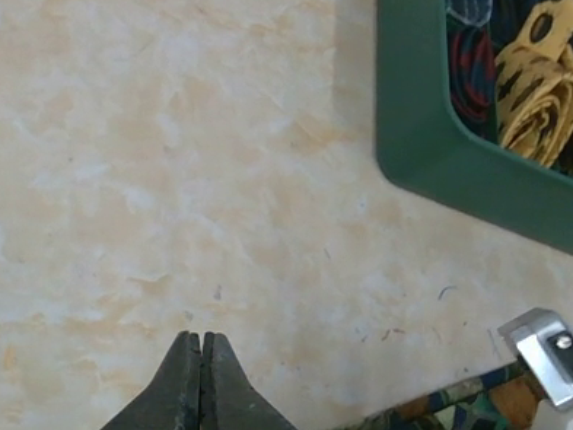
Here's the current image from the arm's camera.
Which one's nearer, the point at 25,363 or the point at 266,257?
the point at 25,363
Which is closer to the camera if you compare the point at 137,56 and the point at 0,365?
the point at 0,365
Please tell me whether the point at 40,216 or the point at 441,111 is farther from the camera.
the point at 441,111
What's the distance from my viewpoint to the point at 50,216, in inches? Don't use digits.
thirteen inches
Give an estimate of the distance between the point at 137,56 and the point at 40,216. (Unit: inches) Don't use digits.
five inches
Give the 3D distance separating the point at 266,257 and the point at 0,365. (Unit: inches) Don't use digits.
seven inches
